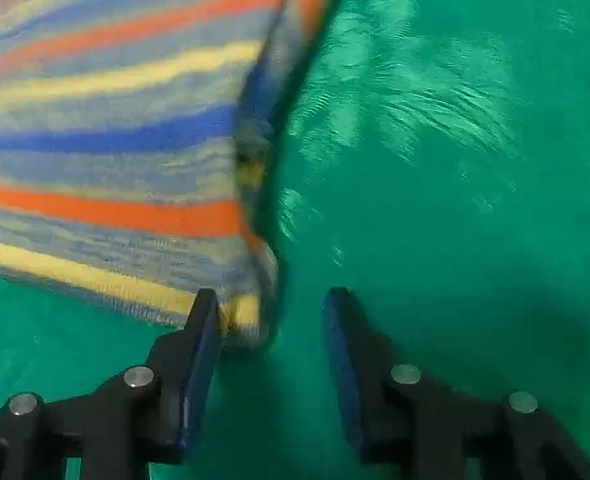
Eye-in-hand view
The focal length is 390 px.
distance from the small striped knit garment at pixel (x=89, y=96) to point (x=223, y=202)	8.3cm
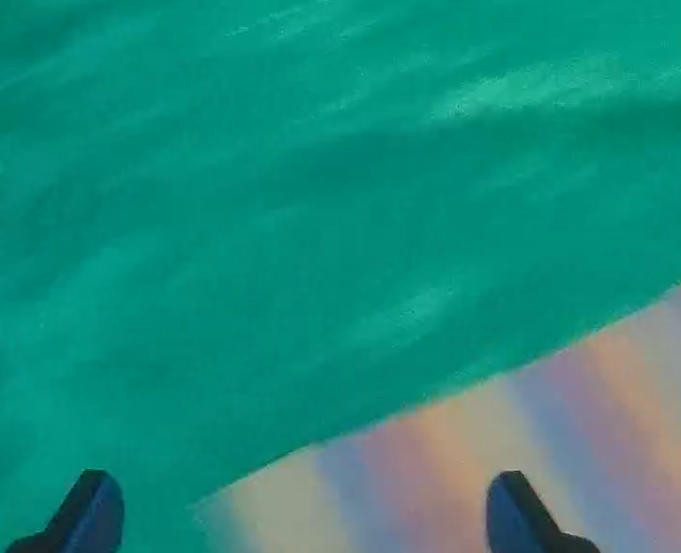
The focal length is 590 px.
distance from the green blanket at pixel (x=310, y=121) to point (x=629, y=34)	21.5cm
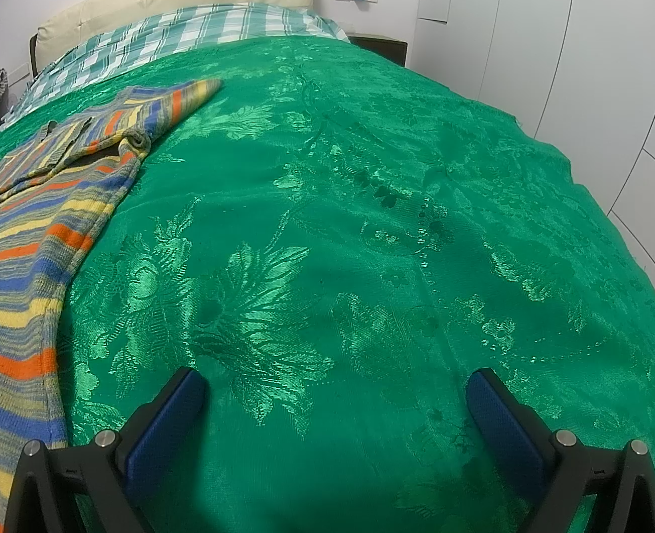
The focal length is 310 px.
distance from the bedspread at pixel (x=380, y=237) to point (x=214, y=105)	23.7cm
